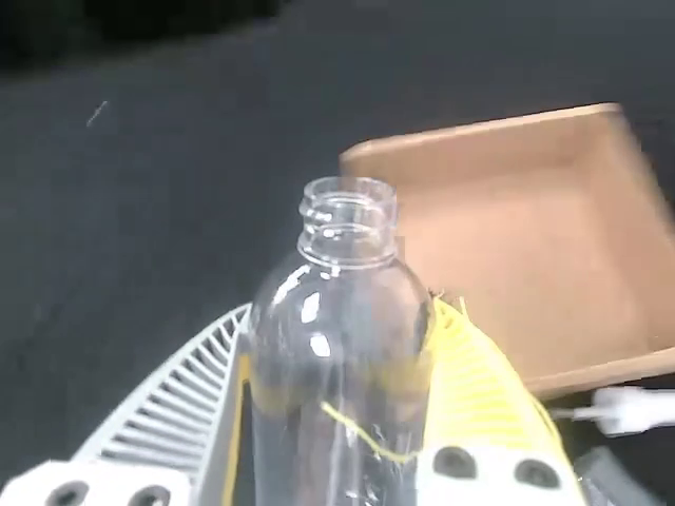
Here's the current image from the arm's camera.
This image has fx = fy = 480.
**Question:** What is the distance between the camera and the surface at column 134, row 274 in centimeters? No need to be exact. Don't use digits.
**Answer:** Thirty-two centimetres

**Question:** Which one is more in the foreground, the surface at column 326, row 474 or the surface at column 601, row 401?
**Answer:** The surface at column 326, row 474

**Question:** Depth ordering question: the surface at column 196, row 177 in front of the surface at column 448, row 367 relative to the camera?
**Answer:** No

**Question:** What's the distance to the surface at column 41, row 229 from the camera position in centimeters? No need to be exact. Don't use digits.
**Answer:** Thirty-five centimetres

